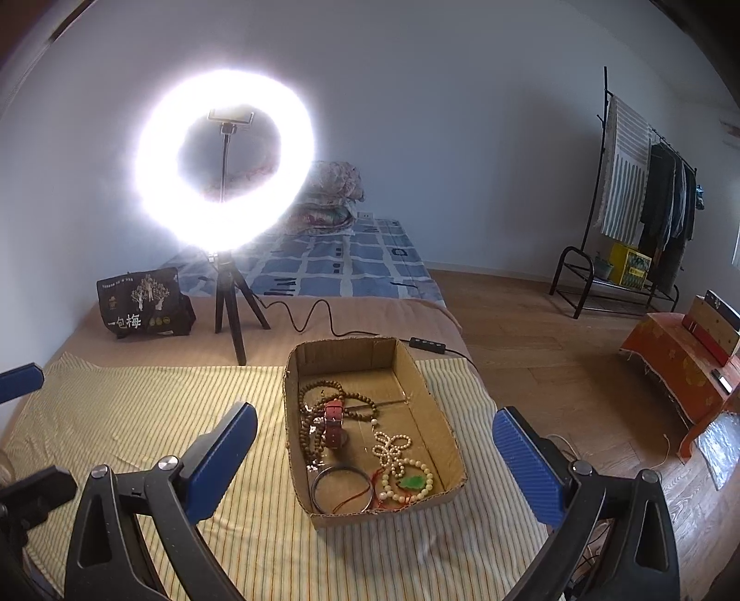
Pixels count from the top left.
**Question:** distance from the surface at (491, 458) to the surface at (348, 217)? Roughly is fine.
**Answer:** around 108 cm

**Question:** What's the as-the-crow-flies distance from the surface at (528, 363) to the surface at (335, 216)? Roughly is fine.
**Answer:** around 102 cm

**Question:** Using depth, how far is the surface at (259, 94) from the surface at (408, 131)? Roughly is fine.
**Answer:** around 139 cm

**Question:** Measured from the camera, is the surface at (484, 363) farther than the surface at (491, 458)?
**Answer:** yes

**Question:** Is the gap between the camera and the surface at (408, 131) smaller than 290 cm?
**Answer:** yes

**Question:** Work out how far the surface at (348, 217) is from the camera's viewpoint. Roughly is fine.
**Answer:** around 116 cm

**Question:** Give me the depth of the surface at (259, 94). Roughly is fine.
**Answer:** around 27 cm

